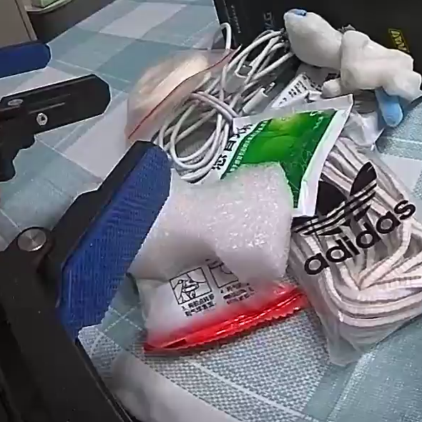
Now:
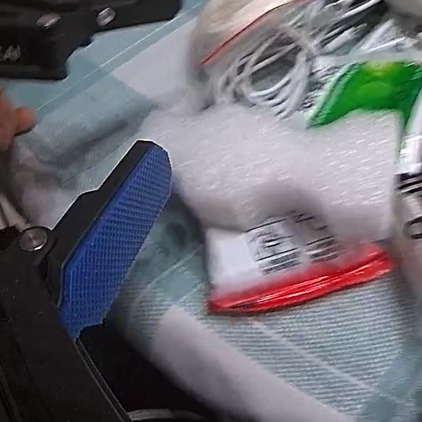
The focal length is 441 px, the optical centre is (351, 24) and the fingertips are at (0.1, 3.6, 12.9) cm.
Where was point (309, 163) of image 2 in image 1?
[204, 216]
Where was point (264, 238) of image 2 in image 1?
[183, 285]
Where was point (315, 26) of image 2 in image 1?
[229, 90]
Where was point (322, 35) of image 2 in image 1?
[237, 97]
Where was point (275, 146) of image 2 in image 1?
[178, 204]
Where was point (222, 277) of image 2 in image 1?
[154, 321]
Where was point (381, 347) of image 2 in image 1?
[303, 376]
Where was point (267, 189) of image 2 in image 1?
[176, 242]
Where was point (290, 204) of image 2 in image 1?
[200, 254]
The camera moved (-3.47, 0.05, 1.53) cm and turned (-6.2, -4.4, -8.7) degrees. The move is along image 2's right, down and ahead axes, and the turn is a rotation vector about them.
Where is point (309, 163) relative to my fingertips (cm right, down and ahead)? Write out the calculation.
Match in image 1: (204, 216)
Lens distortion: too large to triangulate
Estimated depth ≈ 12.7 cm
Right of the camera = (x − centre x) × depth / focal length = (309 − 351) × 12.7 / 441 = -1.2 cm
Down from the camera = (y − centre y) × depth / focal length = (163 − 24) × 12.7 / 441 = 4.0 cm
From the fingertips = (right, down, depth) − fingertips = (-1.2, 4.0, 12.7) − (0.1, 3.6, 12.9) = (-1.3, 0.4, -0.2) cm
Between the fingers? yes
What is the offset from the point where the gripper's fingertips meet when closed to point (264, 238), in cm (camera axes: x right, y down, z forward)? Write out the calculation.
Match in image 1: (183, 285)
Lens distortion: too large to triangulate
Estimated depth ≈ 13.0 cm
Right of the camera ≈ -2.8 cm
Down from the camera ≈ 7.0 cm
From the fingertips = (right, down, depth) − fingertips = (-2.8, 7.0, 13.0) − (0.1, 3.6, 12.9) = (-2.9, 3.4, 0.1) cm
Between the fingers? no
